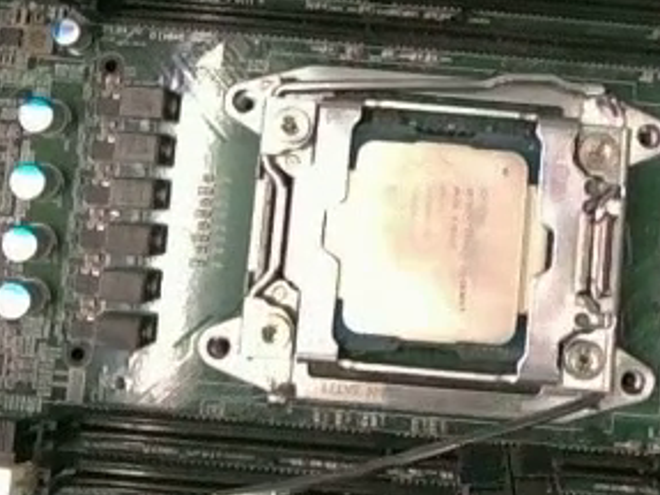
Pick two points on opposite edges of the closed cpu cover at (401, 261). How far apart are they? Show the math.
Actual size ≈ 7.5 cm
Edge pixels: (392, 409), (414, 74)
Apparent size = sqrt((414 - 392)^2 + (409 - 74)^2) = 336 px
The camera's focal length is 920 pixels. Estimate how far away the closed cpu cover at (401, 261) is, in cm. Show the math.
Depth = focal length * actual size / apparent size = 920 * 7.5 / 336 = 20.5 cm
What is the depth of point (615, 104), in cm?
20.8
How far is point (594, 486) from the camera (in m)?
0.201
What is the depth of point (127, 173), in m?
0.207
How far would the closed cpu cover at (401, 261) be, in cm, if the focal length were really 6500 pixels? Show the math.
Depth = focal length * actual size / apparent size = 6500 * 7.5 / 336 = 145.1 cm
